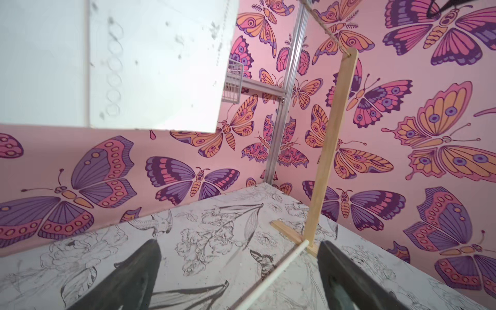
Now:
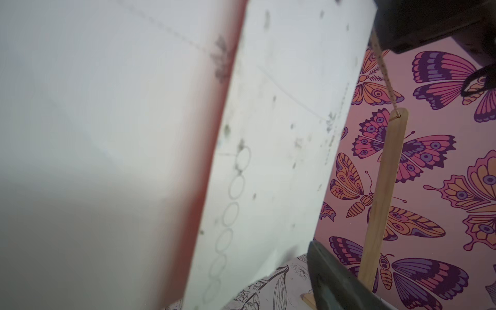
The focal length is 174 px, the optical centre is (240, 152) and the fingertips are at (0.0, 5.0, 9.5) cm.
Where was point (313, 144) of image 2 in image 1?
[198, 45]
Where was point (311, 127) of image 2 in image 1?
[192, 30]
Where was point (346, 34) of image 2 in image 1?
out of view
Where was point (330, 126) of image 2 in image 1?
[214, 34]
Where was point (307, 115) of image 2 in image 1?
[183, 19]
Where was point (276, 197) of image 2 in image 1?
[163, 74]
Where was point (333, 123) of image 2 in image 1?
[218, 32]
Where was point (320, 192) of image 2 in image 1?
[216, 88]
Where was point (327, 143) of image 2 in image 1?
[215, 48]
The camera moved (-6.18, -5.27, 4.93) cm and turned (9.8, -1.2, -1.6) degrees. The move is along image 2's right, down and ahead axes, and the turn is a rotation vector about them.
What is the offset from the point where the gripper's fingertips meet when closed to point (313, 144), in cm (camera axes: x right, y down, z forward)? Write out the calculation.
Match in image 1: (198, 45)
Lens distortion: small
Without the rotation = (198, 45) rotated by (-9.8, 1.2, 1.6) degrees = (207, 82)
Disparity in x = 207 − 313 = -106 px
Pixels from centre = 207 − 240 = -33 px
Depth = (focal length × move right − pixels from centre × move ahead) ÷ disparity = (174 × (-6.18) − (-33) × 4.93) ÷ (-106) = (-1075.32 − (-162.69)) ÷ (-106) = -912.63 ÷ (-106) = 8.6 cm
Right of the camera = (x − centre x) × depth ÷ focal length = (313 − 240) × 8.6 ÷ 174 = 3.6 cm
Down from the camera = (y − centre y) × depth ÷ focal length = (144 − 152) × 8.6 ÷ 174 = -0.4 cm
From the fingertips = (right, down, depth) − fingertips = (3.6, -0.4, 8.6) − (0.0, 5.0, 9.5) = (3.6, -5.4, -0.9) cm
Between the fingers? no
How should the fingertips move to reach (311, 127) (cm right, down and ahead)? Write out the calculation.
Match in image 1: (192, 30)
Lens distortion: small
Without the rotation = (192, 30) rotated by (-9.8, 1.2, 1.6) degrees = (203, 69)
Disparity in x = 203 − 311 = -108 px
Pixels from centre = 203 − 240 = -37 px
Depth = (focal length × move right − pixels from centre × move ahead) ÷ disparity = (174 × (-6.18) − (-37) × 4.93) ÷ (-108) = (-1075.32 − (-182.41)) ÷ (-108) = -892.91 ÷ (-108) = 8.3 cm
Right of the camera = (x − centre x) × depth ÷ focal length = (311 − 240) × 8.3 ÷ 174 = 3.4 cm
Down from the camera = (y − centre y) × depth ÷ focal length = (127 − 152) × 8.3 ÷ 174 = -1.2 cm
From the fingertips = (right, down, depth) − fingertips = (3.4, -1.2, 8.3) − (0.0, 5.0, 9.5) = (3.4, -6.2, -1.2) cm
Between the fingers? no
